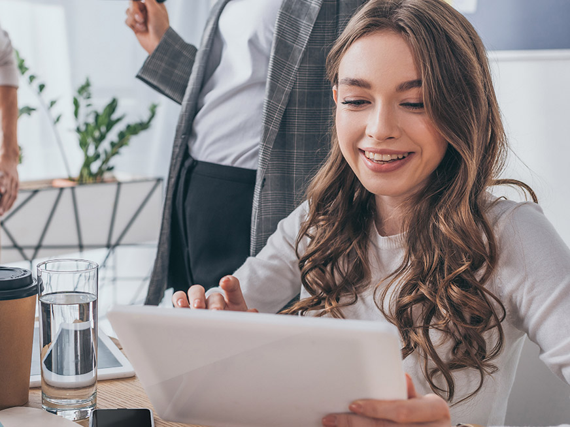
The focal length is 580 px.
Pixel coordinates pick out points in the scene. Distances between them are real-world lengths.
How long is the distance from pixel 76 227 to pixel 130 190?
0.29 metres

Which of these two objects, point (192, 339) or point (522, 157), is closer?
point (192, 339)

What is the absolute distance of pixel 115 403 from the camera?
2.53 ft

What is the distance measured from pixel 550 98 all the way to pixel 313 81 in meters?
0.74

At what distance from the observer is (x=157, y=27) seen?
1.75 m

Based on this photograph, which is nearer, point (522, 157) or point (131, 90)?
point (522, 157)

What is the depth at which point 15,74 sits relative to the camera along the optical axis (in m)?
2.00

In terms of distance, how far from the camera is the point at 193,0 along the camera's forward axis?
130 inches

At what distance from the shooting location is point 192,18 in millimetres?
3337

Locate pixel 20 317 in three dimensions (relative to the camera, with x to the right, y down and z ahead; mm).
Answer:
(-323, 127, 710)

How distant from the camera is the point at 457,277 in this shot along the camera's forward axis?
0.98 m

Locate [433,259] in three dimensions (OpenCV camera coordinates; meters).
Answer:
(0.26, 0.08, 1.01)

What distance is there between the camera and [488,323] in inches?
37.5

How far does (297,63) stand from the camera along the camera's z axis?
57.0 inches

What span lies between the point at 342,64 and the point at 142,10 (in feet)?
3.10

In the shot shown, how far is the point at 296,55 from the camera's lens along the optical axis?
4.77 ft

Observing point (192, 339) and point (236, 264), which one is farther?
point (236, 264)

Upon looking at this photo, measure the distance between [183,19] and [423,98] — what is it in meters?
2.67

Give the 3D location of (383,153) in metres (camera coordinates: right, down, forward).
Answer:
(0.17, -0.10, 0.99)

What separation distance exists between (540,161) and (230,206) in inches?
36.9

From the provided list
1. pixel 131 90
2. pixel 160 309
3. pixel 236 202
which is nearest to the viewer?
pixel 160 309

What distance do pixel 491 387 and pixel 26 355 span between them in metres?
0.73

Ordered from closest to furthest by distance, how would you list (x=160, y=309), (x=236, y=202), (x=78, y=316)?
(x=160, y=309) → (x=78, y=316) → (x=236, y=202)
